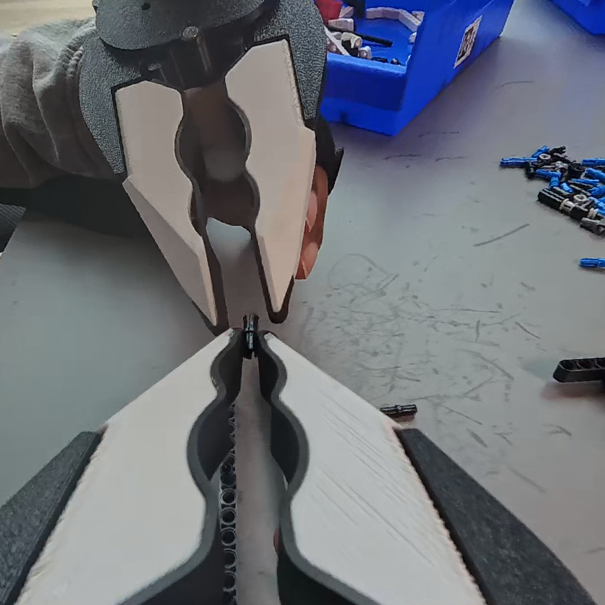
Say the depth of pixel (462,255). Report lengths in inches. 12.3in.
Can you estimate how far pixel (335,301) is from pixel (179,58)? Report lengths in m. 0.137m.
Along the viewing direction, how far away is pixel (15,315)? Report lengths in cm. 26.1cm.
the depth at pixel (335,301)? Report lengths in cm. 27.8cm.
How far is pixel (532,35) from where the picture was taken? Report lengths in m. 0.593m.
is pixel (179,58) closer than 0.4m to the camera Yes.
